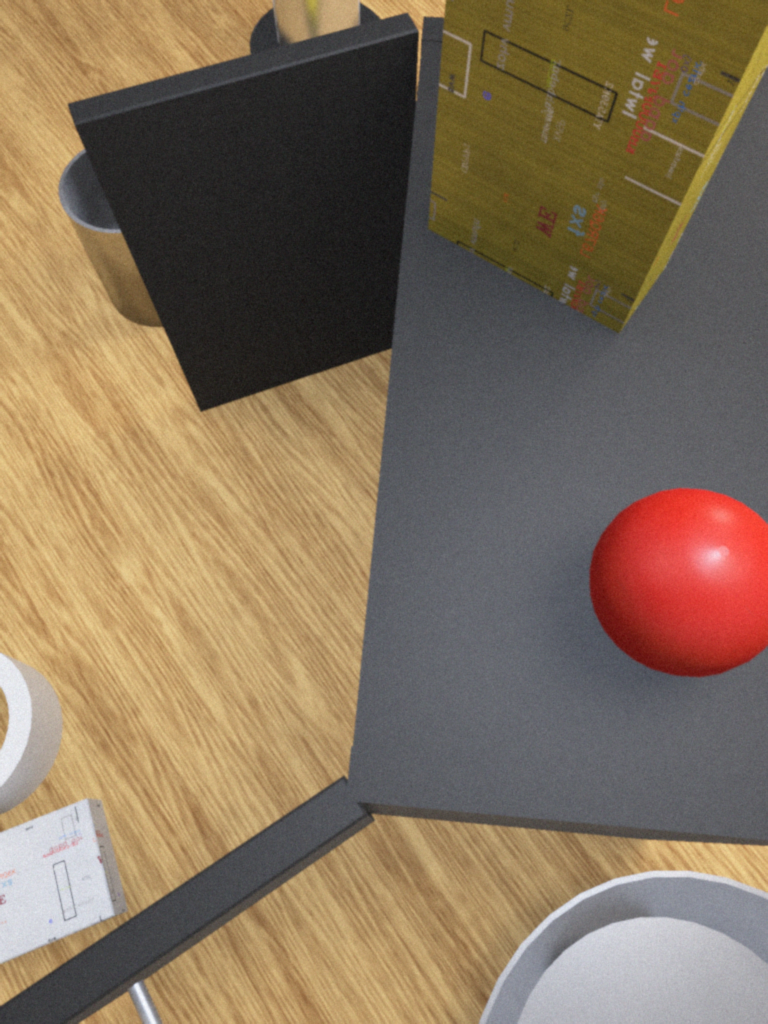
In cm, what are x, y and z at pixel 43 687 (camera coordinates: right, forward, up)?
(-21.6, 49.2, -11.1)

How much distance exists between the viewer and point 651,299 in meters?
0.309

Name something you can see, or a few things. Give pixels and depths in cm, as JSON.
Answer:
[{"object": "ball", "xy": [684, 582], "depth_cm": 21.0}]

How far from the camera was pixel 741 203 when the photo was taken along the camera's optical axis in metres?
0.328

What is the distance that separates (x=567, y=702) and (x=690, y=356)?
14.4 cm

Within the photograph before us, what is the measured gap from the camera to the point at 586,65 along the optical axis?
22.2 cm

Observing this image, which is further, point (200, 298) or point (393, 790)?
point (200, 298)

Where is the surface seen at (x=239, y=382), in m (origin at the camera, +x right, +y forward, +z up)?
(-0.106, 0.569, 0.095)

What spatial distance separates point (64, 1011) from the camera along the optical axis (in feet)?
0.716

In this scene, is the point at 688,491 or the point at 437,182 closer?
the point at 688,491

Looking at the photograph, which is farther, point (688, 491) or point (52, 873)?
point (52, 873)

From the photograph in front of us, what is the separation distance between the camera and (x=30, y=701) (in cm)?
46.0

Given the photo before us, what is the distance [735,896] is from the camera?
0.431 meters

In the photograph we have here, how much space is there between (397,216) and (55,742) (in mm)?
391

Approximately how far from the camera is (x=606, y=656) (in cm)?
25.6

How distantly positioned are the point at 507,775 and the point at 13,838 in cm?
34.7

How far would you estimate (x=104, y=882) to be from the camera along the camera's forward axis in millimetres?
443

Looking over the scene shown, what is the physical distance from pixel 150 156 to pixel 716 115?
0.878 feet
